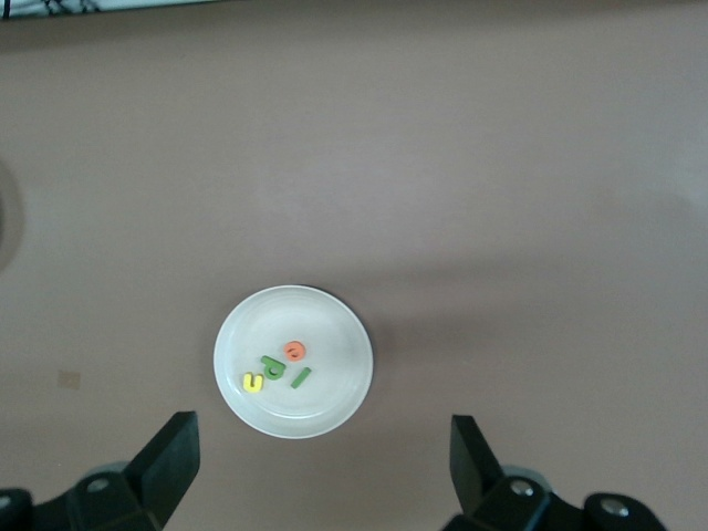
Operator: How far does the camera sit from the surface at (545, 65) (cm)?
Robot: Around 51.7 centimetres
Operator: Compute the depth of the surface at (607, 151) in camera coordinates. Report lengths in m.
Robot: Around 0.525 metres
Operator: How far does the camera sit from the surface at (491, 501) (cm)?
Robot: Around 10.0 centimetres
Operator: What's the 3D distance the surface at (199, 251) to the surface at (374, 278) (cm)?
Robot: Around 22.7 centimetres
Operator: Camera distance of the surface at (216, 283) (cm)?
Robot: Around 55.2 centimetres
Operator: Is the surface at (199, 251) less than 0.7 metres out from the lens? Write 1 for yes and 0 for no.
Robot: 1
